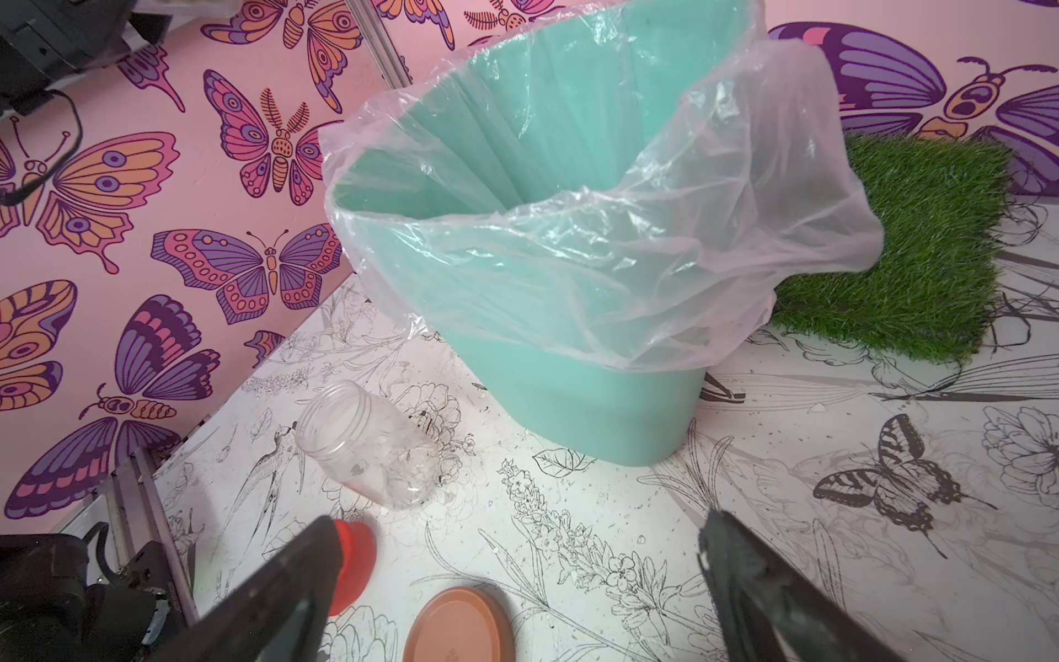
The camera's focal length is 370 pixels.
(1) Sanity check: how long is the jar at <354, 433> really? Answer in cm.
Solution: 13.7 cm.
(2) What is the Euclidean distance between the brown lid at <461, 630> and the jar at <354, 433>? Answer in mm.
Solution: 160 mm.
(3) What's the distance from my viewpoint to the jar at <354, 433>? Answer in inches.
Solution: 11.5 in.
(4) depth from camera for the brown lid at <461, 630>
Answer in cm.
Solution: 27.9 cm.
